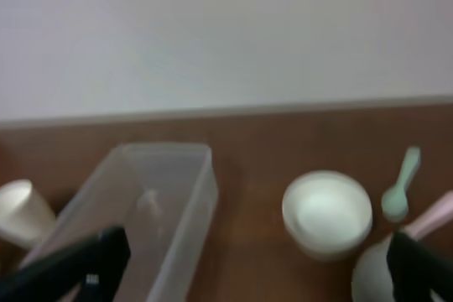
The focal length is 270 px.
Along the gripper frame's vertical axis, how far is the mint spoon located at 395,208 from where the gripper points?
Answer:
down: 6.7 inches
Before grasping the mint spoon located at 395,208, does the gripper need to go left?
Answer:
no
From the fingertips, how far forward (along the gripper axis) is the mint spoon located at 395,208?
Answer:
~9.9 inches
